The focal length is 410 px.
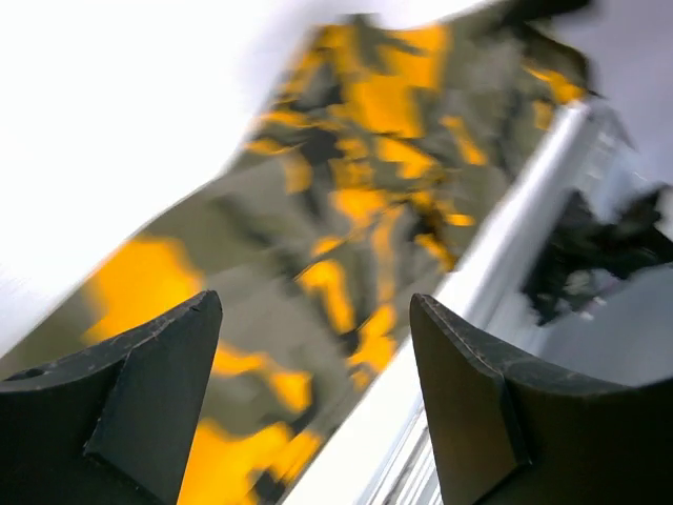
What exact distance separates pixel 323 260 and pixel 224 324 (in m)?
0.103

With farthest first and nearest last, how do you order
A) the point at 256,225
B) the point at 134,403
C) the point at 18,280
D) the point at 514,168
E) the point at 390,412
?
1. the point at 514,168
2. the point at 390,412
3. the point at 256,225
4. the point at 18,280
5. the point at 134,403

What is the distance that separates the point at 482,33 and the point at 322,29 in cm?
20.9

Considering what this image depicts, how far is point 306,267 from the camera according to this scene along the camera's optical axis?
1.176 feet

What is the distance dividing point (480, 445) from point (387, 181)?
0.341 m

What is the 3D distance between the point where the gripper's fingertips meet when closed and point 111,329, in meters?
0.189

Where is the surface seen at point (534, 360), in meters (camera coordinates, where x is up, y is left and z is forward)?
(-0.022, -0.043, 0.086)

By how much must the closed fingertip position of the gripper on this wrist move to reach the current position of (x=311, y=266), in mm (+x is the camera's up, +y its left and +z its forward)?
(8, 9, 212)

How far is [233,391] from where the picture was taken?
0.321 m

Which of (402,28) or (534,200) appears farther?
(534,200)

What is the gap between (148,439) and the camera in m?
0.093

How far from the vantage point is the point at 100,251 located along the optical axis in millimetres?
287

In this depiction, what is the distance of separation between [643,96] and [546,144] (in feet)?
0.703

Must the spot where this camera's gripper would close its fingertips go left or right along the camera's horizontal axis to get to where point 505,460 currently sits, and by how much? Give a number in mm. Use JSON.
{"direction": "right", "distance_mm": 35}

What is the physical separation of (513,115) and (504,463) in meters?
0.533

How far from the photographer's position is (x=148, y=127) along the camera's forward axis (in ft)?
1.015

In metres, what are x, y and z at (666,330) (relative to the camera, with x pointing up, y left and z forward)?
(-0.132, -0.598, 0.723)

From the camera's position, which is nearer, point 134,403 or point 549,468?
point 549,468

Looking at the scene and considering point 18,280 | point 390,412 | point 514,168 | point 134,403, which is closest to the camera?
point 134,403

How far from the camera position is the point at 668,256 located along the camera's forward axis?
451 mm

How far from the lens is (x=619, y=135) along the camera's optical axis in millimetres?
689

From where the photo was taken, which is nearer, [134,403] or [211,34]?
[134,403]

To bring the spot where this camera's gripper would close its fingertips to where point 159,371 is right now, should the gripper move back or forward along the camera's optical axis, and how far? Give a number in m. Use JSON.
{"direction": "back", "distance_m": 0.051}

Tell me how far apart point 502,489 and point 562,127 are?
2.154 ft

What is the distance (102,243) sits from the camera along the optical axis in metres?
0.288

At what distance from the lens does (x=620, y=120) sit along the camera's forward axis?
0.683 m

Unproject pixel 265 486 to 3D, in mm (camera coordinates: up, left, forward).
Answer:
(-185, 51, 330)
